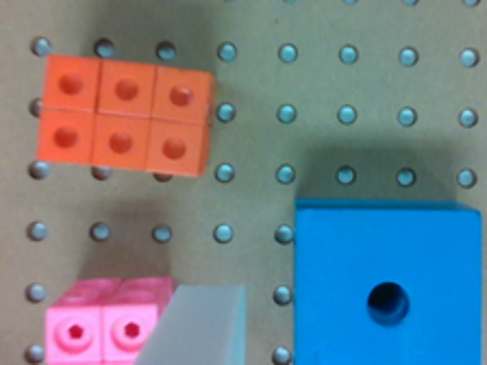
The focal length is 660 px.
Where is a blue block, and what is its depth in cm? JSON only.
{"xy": [388, 270], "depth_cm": 24.8}
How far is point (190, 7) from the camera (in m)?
0.28
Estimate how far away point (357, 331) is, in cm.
24.7
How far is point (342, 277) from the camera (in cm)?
24.7
